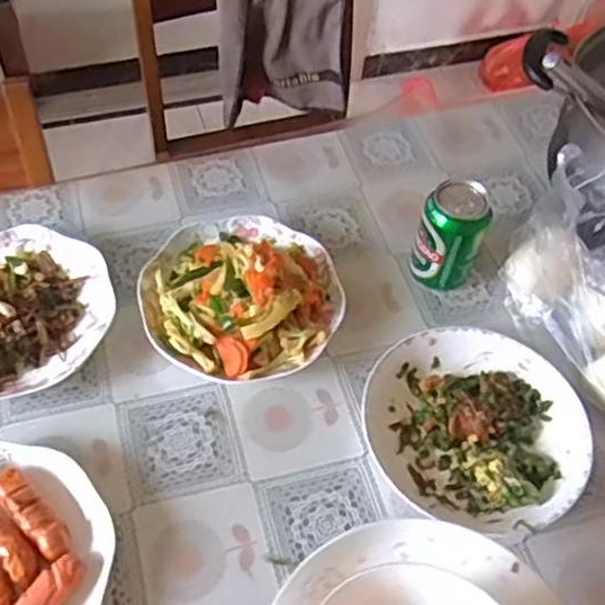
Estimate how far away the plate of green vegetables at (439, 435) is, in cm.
66.7
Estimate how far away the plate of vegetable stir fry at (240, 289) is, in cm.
73.6
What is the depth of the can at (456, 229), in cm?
75.1
